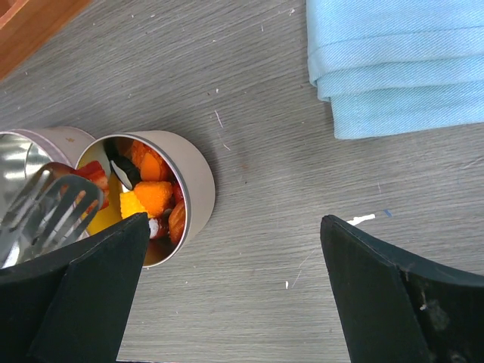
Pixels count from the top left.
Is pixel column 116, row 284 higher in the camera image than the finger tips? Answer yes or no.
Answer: No.
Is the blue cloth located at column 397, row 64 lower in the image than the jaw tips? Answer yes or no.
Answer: No.
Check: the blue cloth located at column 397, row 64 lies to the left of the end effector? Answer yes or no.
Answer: No
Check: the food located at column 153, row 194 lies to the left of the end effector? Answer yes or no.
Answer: Yes
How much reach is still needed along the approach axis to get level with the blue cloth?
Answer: About 90 mm.
